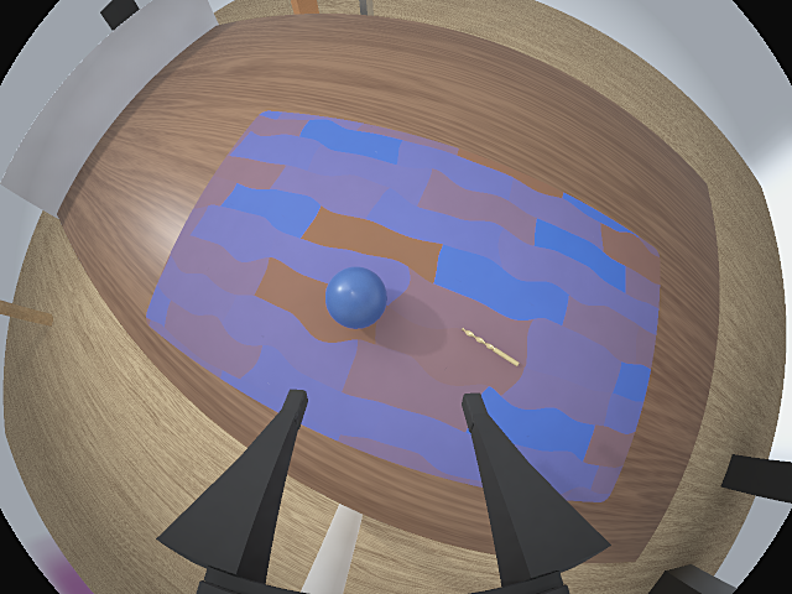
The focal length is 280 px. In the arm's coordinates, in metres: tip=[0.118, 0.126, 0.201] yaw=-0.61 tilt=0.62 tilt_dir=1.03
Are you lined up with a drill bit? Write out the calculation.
Drill bit: pixel (490, 347)
Where the gripper would land, going straight down: (391, 379)
Error right in the picture ≈ 0.098 m
Error up in the picture ≈ 0.032 m
Picture right, in the arm's axes = (cos(yaw), sin(yaw)) = (cos(-0.61), sin(-0.61)) = (0.820, -0.573)
Picture up, in the arm's axes = (-sin(yaw), cos(yaw)) = (0.573, 0.820)
Move = error right × picture right + error up × picture up = 0.098 × (0.820, -0.573) + 0.032 × (0.573, 0.820) = (0.099, -0.030) m
New position = tip + move = (0.118, 0.126) + (0.099, -0.030) = (0.217, 0.096) m
Length of the move = √(0.099² + (-0.030)²) = 0.103 m
Lined up (within 0.02 m)? 0.103 ≥ 0.02, so no
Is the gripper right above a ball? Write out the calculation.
Ball: pixel (355, 297)
Where the gripper would land, going straight down: (391, 379)
Error right in the picture ≈ -0.029 m
Error up in the picture ≈ 0.069 m
Picture right, in the arm's axes = (cos(yaw), sin(yaw)) = (cos(-0.61), sin(-0.61)) = (0.820, -0.573)
Picture up, in the arm's axes = (-sin(yaw), cos(yaw)) = (0.573, 0.820)
Move = error right × picture right + error up × picture up = -0.029 × (0.820, -0.573) + 0.069 × (0.573, 0.820) = (0.016, 0.073) m
New position = tip + move = (0.118, 0.126) + (0.016, 0.073) = (0.134, 0.199) m
Length of the move = √(0.016² + 0.073²) = 0.075 m
Lined up (within 0.02 m)? 0.075 ≥ 0.02, so no
